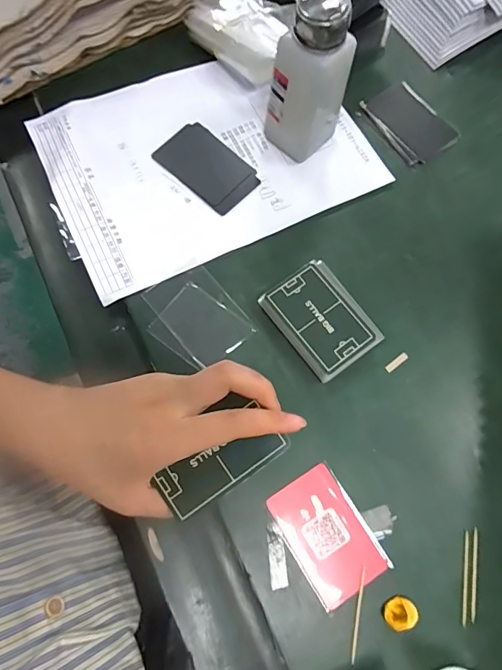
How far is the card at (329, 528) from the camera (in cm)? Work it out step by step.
Edges: (287, 485), (357, 592)
True size: about 9.5 cm
Size in the image = sqrt((357 - 287)^2 + (592 - 485)^2) = 128 px
Focal length: about 420 px
Distance = focal length * true size / size in the image = 420 * 9.5 / 128 = 31.2 cm
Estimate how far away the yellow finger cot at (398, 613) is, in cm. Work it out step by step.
Edges: (400, 595), (400, 632)
True size: about 2.6 cm
Size in the image = 632 - 595 = 37 px
Distance = focal length * true size / size in the image = 420 * 2.6 / 37 = 29.5 cm
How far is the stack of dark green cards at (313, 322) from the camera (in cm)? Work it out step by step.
Edges: (289, 278), (356, 361)
True size: about 8.9 cm
Size in the image = sqrt((356 - 289)^2 + (361 - 278)^2) = 107 px
Distance = focal length * true size / size in the image = 420 * 8.9 / 107 = 34.9 cm
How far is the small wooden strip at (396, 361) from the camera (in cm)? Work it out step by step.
Edges: (386, 371), (407, 354)
True size: about 2.3 cm
Size in the image = sqrt((407 - 386)^2 + (371 - 354)^2) = 27 px
Distance = focal length * true size / size in the image = 420 * 2.3 / 27 = 35.8 cm
